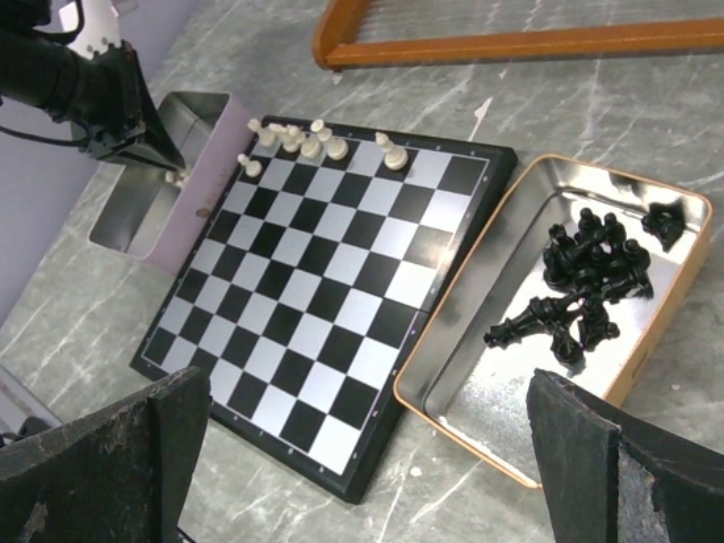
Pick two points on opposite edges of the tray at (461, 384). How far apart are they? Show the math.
Actual span ≈ 20.4 cm
Opposite edges: (471, 450), (636, 176)
Apparent span = sqrt((636 - 471)^2 + (450 - 176)^2) = 320 px
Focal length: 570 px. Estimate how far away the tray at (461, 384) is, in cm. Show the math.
Depth = focal length * actual span / apparent span = 570 * 20.4 / 320 = 36.3 cm
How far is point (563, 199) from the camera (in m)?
0.408
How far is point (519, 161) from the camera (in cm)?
43.9
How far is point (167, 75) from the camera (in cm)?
73.6
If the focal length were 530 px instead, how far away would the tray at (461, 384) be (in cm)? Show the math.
Depth = focal length * actual span / apparent span = 530 * 20.4 / 320 = 33.8 cm
